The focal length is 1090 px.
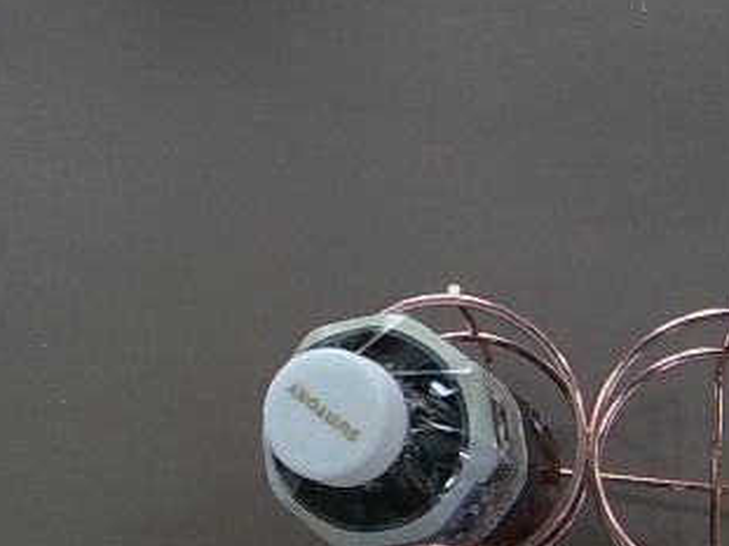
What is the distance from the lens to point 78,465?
0.458 meters

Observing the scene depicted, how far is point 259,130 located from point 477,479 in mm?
250

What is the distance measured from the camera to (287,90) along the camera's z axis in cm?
49.6

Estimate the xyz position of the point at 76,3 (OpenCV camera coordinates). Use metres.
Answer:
(-0.138, -0.129, 0.512)

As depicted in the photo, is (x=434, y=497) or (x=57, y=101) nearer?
(x=434, y=497)

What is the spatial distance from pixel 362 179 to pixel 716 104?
15.7cm

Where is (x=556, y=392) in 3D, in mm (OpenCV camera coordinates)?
(79, 49, 458)

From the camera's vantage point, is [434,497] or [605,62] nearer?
[434,497]

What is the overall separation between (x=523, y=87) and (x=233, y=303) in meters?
0.161

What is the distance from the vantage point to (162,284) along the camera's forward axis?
1.561 ft

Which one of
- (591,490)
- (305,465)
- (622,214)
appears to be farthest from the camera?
(622,214)

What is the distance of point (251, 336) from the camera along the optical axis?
469 mm

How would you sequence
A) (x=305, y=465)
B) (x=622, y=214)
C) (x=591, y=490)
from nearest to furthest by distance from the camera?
(x=305, y=465), (x=591, y=490), (x=622, y=214)

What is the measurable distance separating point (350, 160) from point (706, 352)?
170mm

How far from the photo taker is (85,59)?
1.654ft

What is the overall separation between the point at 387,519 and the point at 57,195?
26.7 cm

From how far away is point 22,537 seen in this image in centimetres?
45.1

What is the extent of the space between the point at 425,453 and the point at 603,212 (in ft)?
0.739

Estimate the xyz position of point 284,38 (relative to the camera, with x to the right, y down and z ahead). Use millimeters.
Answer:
(-37, -109, 503)

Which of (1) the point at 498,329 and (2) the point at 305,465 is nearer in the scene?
(2) the point at 305,465

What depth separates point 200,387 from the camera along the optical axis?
18.27 inches

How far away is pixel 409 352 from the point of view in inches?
11.40

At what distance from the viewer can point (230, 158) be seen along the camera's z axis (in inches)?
19.26
